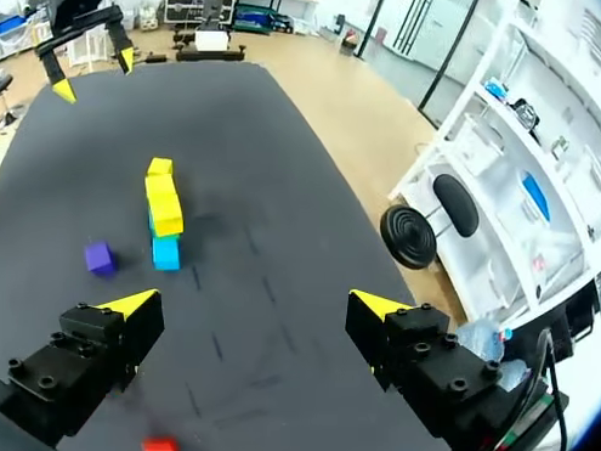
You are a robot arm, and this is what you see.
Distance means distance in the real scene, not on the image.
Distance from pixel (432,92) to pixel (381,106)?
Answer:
Roughly 1.07 meters
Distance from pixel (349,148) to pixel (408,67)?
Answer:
Roughly 2.48 meters
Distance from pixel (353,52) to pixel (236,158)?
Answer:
Roughly 4.37 meters
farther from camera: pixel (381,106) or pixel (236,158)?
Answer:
Pixel (381,106)
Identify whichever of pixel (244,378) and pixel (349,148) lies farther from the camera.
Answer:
Pixel (349,148)
